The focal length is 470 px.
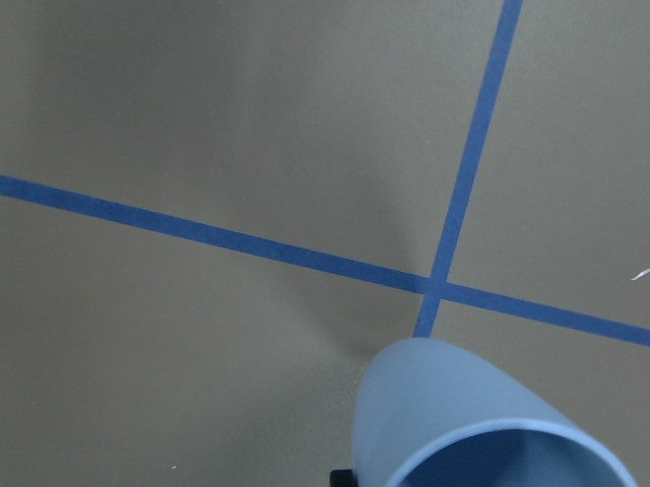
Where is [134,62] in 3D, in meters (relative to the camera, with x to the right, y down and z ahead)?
(-0.093, -0.089, 0.229)

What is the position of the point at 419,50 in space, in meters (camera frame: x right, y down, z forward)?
(0.048, -0.101, 0.242)

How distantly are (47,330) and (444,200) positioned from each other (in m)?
0.22

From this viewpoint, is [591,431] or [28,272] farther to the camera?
[591,431]

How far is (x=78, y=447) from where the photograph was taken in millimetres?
255

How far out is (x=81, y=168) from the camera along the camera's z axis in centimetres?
23.4

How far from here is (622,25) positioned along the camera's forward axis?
0.25 metres

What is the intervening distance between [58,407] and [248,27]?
0.22m

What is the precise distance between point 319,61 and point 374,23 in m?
0.03

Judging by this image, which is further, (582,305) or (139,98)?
(582,305)

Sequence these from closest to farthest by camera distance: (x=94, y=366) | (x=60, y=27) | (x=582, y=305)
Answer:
(x=60, y=27) → (x=94, y=366) → (x=582, y=305)

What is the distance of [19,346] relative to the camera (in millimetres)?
244

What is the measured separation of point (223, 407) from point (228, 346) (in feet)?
0.12

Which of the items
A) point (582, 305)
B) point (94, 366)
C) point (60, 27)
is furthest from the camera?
point (582, 305)

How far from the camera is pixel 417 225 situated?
10.06 inches

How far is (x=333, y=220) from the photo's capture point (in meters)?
0.25

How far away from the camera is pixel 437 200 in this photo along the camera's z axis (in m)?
0.25

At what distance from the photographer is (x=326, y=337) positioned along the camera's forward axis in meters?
0.26

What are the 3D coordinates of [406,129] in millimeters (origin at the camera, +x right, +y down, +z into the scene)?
(42, -61, 247)

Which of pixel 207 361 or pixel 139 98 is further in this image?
pixel 207 361

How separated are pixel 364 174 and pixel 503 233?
0.278 feet

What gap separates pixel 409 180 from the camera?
0.825ft

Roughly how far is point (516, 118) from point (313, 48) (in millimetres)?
113
